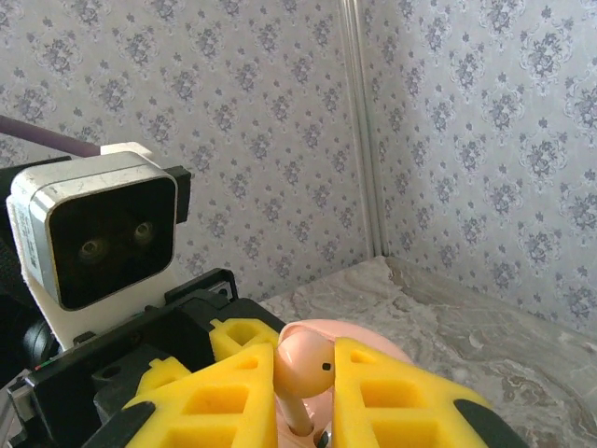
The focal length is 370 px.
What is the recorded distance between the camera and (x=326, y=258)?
33.03 inches

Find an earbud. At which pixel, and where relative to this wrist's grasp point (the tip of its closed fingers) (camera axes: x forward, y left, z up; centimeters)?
(304, 364), offset (-1.0, 0.0, 0.3)

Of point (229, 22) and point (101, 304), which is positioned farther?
point (229, 22)

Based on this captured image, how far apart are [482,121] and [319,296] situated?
411mm

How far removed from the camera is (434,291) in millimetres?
648

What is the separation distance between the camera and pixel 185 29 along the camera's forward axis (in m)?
0.618

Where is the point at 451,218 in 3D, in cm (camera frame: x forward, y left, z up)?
(66.6, -27.7, 1.0)

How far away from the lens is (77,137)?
0.580 meters

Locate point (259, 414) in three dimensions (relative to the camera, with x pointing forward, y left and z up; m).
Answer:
(0.060, 0.007, -0.032)

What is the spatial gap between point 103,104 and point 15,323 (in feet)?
1.615

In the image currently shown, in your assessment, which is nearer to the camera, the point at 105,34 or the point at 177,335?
the point at 177,335

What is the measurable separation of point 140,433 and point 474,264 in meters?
0.678

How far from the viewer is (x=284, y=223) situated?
77.4cm

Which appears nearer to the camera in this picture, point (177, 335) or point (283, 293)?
point (177, 335)

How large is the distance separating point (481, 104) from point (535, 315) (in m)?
0.337

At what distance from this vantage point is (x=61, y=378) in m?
0.117

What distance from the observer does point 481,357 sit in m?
0.474

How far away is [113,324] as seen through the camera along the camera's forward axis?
14.6 centimetres
